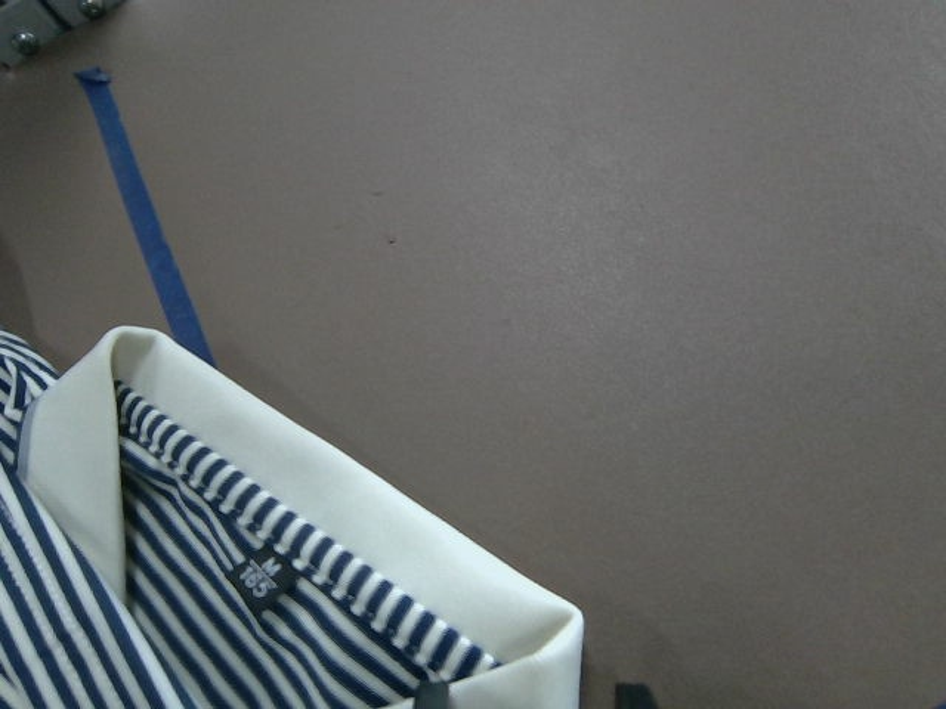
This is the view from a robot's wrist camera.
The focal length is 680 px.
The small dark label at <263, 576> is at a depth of 179 mm.
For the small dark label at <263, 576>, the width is 15 mm.
